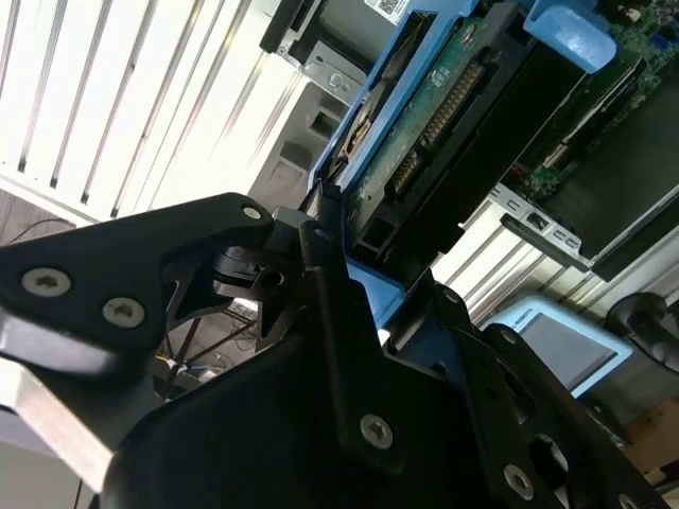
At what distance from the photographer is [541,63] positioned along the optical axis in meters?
0.103

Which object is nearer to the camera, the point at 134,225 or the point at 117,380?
the point at 117,380

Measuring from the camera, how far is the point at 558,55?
0.102 meters

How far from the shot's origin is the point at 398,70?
0.573ft

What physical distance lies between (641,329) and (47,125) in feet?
2.735

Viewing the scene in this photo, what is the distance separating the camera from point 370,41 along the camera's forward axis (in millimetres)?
298

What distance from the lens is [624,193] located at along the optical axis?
393 millimetres

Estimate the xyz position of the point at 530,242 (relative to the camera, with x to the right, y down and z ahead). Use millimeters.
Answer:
(184, -10, 399)

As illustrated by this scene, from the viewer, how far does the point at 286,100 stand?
1.556 feet

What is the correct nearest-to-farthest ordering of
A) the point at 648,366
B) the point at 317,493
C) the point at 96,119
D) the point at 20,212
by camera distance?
1. the point at 317,493
2. the point at 96,119
3. the point at 20,212
4. the point at 648,366

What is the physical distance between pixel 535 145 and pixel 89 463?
0.464 meters

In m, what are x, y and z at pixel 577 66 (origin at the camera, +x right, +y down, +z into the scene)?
(0.059, -0.046, 0.102)

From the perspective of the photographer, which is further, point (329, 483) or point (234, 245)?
point (234, 245)

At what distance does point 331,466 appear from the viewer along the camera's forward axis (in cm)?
6.3

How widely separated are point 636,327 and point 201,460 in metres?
0.720

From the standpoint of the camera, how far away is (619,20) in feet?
1.320

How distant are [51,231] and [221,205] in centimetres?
177.4

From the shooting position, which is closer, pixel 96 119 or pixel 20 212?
pixel 96 119

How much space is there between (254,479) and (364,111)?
0.551 ft

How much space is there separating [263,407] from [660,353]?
680mm

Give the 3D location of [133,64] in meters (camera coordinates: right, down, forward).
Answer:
(-0.224, -0.207, 0.457)

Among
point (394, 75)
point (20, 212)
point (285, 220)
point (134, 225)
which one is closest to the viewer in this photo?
point (134, 225)

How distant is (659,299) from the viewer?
60.6 cm
